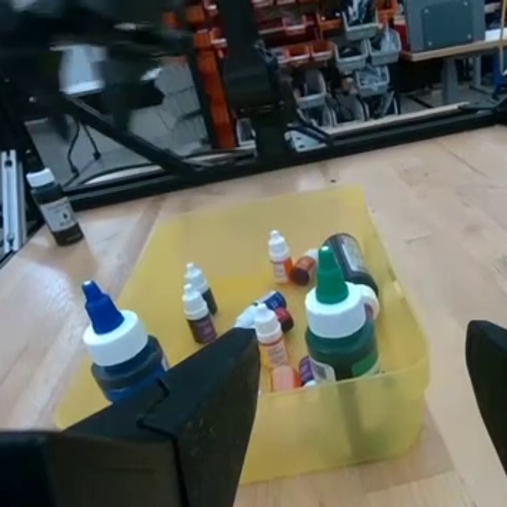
Question: Is the gripper going to be short of the food coloring bottles at pixel (276,322) even after moving 40 cm in the direction it points? Return a boolean.
Answer: False

Question: Say whether the food coloring bottles at pixel (276,322) is left of the gripper. Return a boolean.
Answer: True

